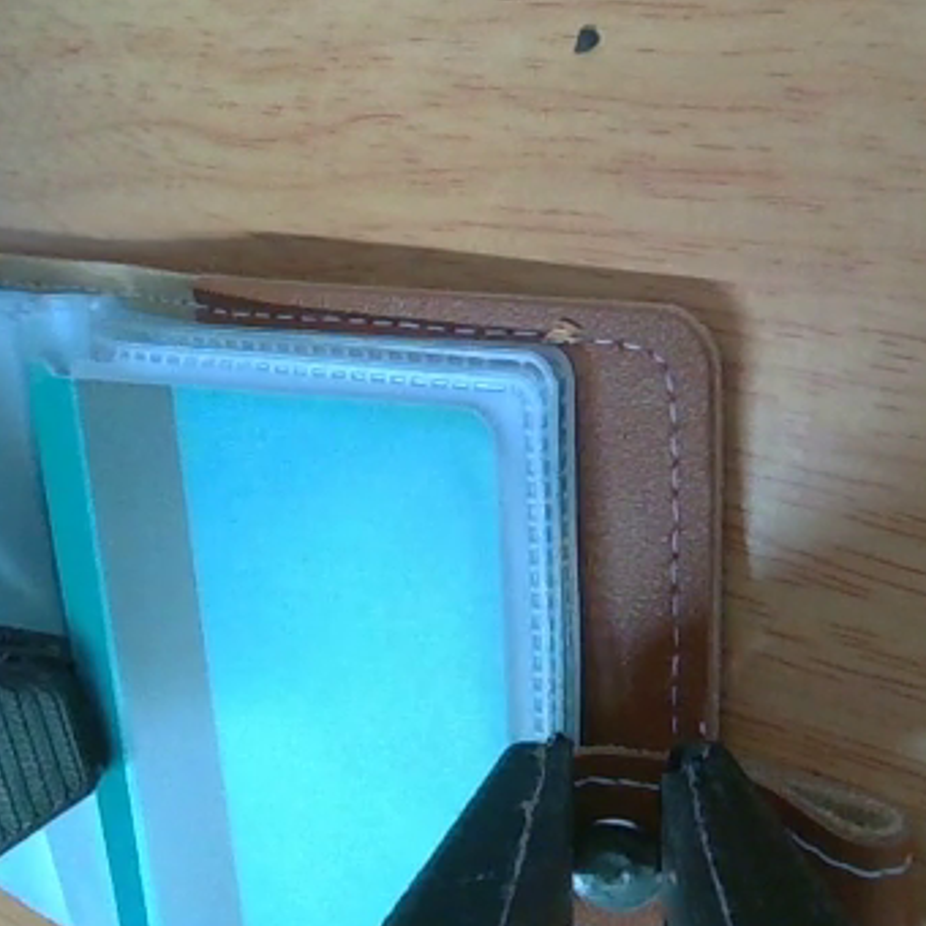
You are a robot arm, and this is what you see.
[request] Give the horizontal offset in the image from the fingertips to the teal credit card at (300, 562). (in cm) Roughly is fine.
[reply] 3 cm to the left
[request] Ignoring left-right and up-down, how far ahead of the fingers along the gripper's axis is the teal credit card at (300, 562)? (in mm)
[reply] 17 mm
